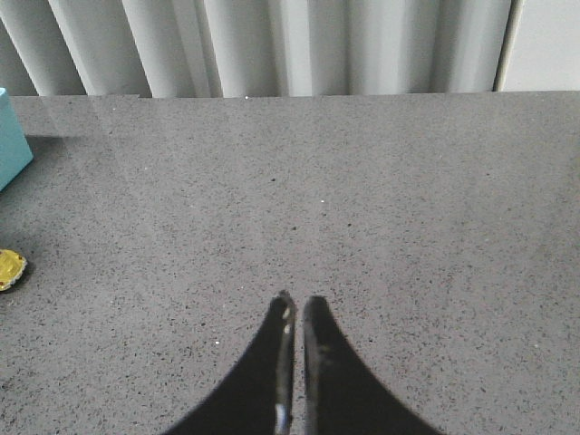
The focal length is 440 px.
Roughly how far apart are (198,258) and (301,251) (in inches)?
4.18

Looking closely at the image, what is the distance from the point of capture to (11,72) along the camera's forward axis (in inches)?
29.97

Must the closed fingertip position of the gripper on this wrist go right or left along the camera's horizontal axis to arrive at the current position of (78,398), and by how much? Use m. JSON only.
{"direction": "left", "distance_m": 0.173}

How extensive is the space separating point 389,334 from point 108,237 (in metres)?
0.32

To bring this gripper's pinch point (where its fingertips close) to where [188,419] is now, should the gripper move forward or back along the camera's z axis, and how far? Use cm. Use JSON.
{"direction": "back", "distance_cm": 5.1}

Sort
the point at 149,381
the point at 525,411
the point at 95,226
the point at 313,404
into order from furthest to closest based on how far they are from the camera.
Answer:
the point at 95,226 > the point at 149,381 > the point at 525,411 > the point at 313,404

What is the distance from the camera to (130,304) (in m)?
0.42

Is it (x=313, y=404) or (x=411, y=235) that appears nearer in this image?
(x=313, y=404)

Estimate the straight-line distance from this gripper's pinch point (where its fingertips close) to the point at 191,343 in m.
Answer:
0.30

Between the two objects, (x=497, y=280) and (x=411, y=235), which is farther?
(x=411, y=235)

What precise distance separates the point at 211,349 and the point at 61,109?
1.795 feet

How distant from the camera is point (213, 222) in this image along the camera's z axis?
49.8cm

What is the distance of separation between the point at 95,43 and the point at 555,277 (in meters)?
0.70

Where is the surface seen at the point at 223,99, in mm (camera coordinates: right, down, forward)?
(-112, -174, 711)

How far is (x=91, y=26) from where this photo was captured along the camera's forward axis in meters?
0.69

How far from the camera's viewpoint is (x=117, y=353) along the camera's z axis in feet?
1.26

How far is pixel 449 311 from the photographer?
0.39 meters

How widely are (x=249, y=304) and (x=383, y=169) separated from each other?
0.786 feet

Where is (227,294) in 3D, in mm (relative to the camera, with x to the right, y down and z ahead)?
(-63, 83, 421)

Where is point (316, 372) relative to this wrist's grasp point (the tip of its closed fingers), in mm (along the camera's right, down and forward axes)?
(3, -3, -39)

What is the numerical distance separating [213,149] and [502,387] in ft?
1.43

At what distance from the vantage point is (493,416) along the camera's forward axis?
1.046 feet

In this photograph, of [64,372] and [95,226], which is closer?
[64,372]

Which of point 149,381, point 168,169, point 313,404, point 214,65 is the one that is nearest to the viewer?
point 313,404

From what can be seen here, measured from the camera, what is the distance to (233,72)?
2.257 ft

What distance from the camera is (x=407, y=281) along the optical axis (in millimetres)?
414

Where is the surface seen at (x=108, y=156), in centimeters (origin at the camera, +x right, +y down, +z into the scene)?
(-25.6, -7.1, 61.7)
